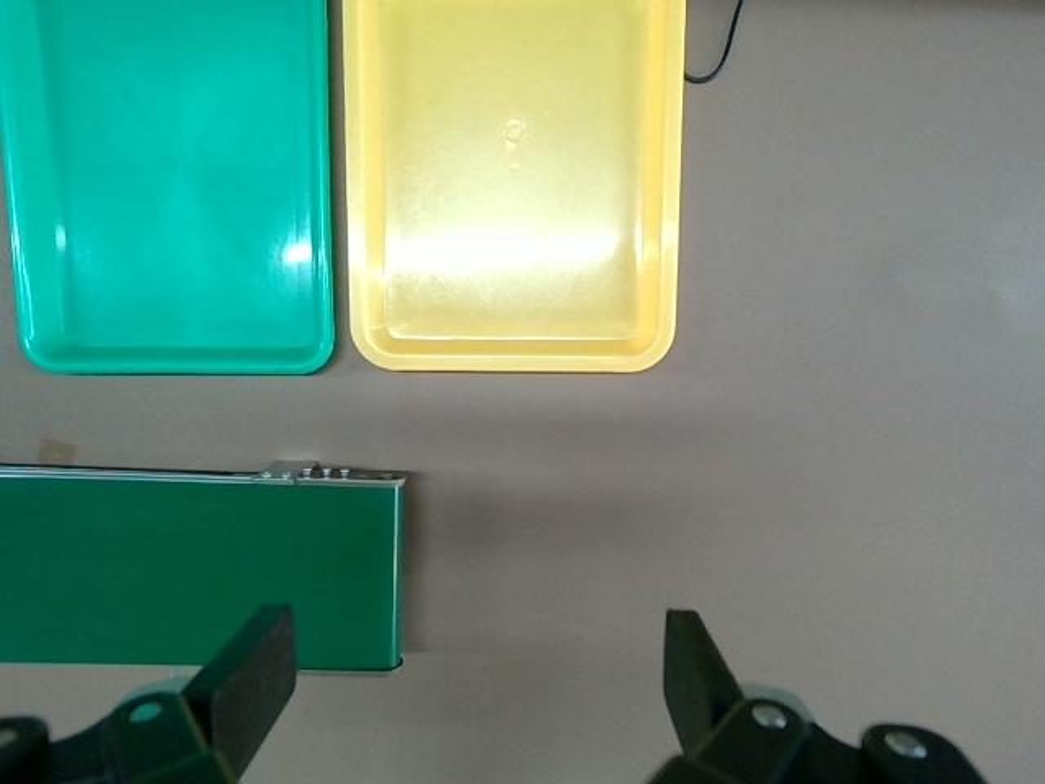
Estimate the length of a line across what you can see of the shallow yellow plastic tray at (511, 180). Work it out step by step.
Physical size ≈ 26.5 cm
Edges: (346, 187), (680, 187)
Size in pixels = 680 - 346 = 334 px
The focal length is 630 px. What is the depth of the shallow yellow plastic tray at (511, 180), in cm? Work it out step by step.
Depth = focal length × physical size / size in pixels = 630 × 26.5 / 334 = 50.0 cm
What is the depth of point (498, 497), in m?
0.56
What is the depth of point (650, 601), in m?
0.57
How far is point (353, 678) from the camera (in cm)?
57.0
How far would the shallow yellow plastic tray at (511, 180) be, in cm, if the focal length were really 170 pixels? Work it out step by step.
Depth = focal length × physical size / size in pixels = 170 × 26.5 / 334 = 13.5 cm
